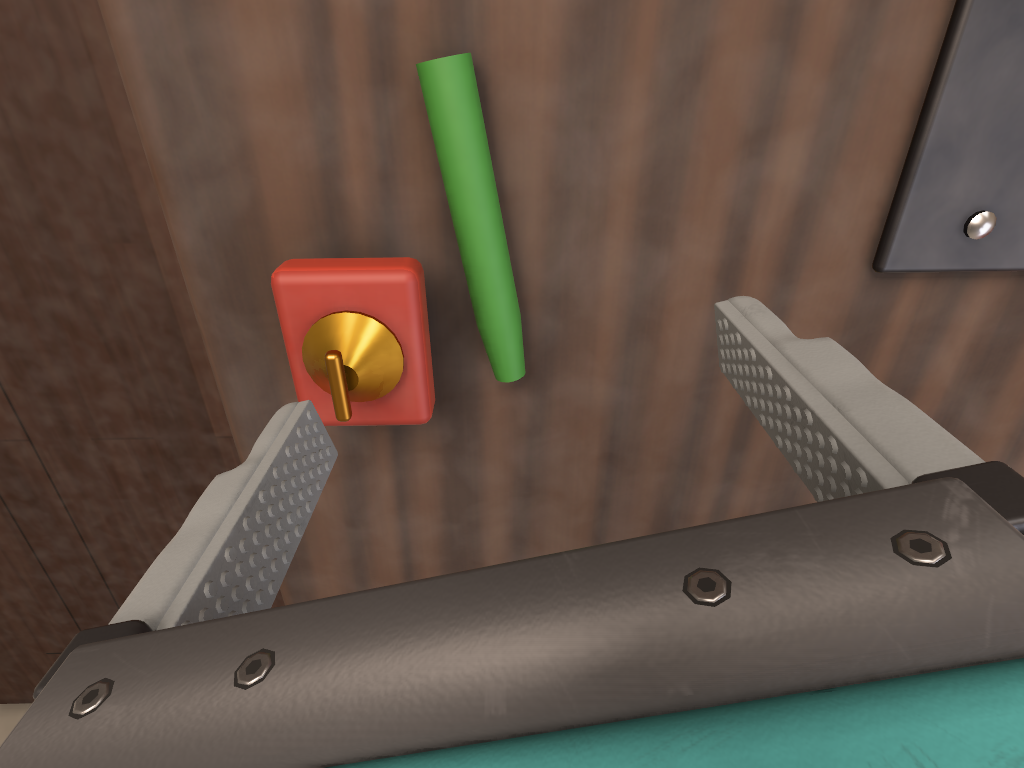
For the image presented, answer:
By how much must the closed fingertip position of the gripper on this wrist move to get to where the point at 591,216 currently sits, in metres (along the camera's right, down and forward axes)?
(0.046, -0.098, 0.171)

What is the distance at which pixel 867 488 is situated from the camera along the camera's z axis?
0.272 feet

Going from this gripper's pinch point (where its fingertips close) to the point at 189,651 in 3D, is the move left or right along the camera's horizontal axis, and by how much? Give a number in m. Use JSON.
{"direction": "left", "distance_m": 0.039}

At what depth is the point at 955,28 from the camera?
0.27 m

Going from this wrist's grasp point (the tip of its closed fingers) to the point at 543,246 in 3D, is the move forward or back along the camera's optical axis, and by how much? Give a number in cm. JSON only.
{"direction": "forward", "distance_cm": 18.0}

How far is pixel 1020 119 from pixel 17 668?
7.976ft

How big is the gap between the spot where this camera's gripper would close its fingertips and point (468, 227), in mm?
171

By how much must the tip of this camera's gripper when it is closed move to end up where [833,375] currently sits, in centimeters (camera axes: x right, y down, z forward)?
(5.9, -0.1, -5.1)

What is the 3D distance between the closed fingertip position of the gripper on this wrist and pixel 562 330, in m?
0.21

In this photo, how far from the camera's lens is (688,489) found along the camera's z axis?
16.80 inches

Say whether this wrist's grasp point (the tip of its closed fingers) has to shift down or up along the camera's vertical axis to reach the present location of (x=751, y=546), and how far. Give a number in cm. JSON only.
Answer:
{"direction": "down", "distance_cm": 1.8}

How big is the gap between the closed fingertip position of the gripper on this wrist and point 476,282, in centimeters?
17.4

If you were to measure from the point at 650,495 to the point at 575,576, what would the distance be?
0.39 meters

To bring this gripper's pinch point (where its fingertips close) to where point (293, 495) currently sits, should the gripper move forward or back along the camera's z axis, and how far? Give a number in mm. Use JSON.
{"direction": "back", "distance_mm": 20}

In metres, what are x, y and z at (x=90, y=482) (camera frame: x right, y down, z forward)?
(-1.005, 0.235, 1.317)

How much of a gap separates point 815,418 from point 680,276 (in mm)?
263

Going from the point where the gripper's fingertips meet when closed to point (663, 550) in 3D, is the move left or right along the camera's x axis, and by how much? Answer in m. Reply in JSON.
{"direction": "right", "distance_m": 0.017}

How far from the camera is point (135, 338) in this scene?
1137mm

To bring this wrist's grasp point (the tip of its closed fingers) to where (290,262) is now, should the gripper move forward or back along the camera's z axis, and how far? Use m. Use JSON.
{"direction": "forward", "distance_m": 0.147}

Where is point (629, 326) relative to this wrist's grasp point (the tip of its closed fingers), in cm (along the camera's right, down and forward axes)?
(7.6, -3.7, 20.6)
